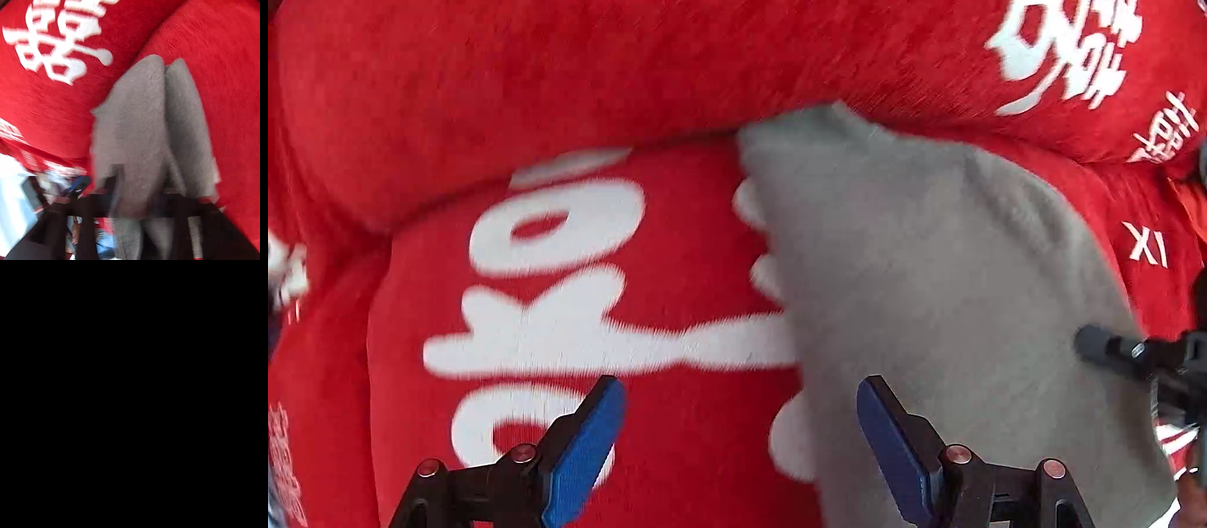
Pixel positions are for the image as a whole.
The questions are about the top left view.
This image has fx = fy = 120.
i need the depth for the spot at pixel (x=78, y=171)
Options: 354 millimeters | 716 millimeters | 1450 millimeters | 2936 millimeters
716 millimeters
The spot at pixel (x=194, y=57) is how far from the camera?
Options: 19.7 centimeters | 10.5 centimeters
10.5 centimeters
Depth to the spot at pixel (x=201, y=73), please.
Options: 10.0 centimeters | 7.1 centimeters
10.0 centimeters
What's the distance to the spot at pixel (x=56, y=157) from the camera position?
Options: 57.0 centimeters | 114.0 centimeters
57.0 centimeters
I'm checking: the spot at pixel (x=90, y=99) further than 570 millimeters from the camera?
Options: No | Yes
No
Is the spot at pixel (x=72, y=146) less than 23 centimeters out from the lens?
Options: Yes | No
No
